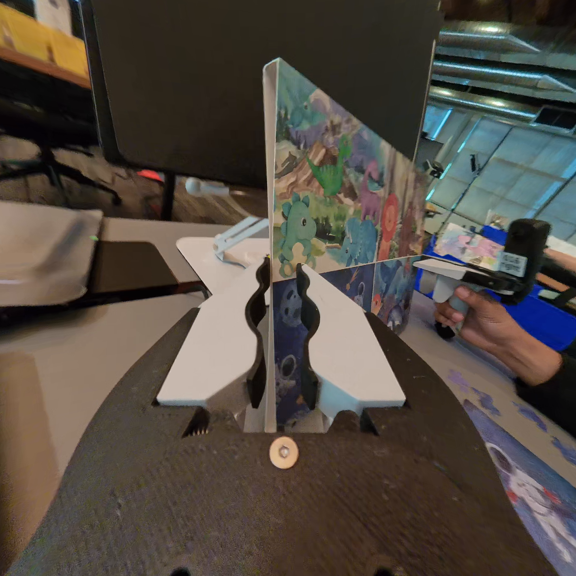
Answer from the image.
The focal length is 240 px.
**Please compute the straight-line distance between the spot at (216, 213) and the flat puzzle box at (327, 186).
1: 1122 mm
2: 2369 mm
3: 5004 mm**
2: 2369 mm

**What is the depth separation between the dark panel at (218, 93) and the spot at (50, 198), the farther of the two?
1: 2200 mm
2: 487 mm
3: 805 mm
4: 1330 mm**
4: 1330 mm

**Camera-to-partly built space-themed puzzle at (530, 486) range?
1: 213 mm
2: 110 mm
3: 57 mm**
1: 213 mm

